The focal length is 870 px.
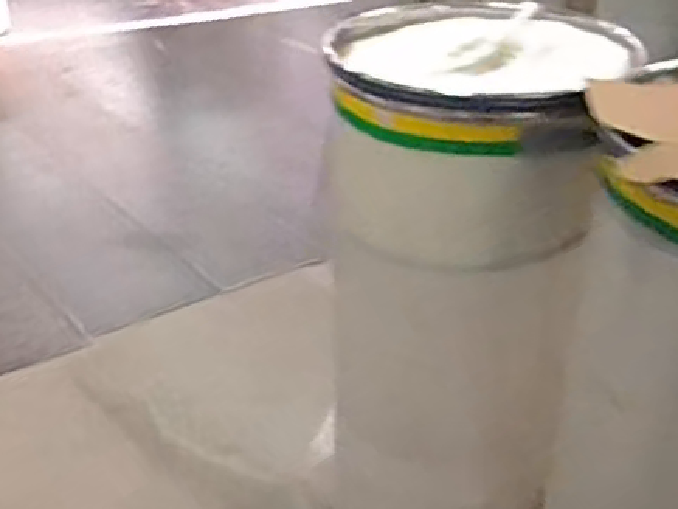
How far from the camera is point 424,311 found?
67.81 inches

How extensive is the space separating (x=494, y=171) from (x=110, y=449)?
146.1 centimetres

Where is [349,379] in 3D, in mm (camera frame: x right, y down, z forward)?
(25, 271, 1873)

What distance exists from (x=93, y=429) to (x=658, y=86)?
71.51 inches

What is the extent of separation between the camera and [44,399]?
2592mm

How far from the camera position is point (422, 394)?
5.872ft

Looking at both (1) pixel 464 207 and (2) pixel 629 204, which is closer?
(2) pixel 629 204

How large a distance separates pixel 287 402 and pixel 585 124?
3.994 ft

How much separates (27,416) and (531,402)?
5.157 ft

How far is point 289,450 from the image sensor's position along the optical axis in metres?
2.165

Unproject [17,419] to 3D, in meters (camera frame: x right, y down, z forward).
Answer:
(-0.930, 0.482, 2.551)

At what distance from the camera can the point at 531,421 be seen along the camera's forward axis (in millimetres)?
1684

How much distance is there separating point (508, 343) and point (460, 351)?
112mm

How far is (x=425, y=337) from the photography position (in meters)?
1.742

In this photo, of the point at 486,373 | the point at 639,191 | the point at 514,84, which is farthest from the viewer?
the point at 486,373

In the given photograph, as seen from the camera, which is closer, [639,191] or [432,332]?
[639,191]

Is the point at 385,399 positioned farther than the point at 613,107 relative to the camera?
Yes

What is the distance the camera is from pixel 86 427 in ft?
8.159

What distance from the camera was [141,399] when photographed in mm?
2494

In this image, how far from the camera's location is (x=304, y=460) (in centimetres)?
213.2

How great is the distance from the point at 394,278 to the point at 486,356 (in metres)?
0.238

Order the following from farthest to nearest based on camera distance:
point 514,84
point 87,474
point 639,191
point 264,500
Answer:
1. point 87,474
2. point 264,500
3. point 514,84
4. point 639,191

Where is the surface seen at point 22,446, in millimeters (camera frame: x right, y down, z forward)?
(-894, 545, 2483)
